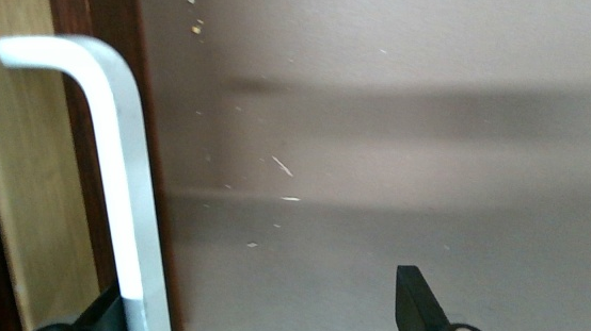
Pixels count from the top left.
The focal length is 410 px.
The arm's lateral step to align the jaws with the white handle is 0.05 m to the left.
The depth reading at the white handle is 0.11 m.
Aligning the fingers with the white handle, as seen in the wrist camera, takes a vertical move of 0.08 m up.
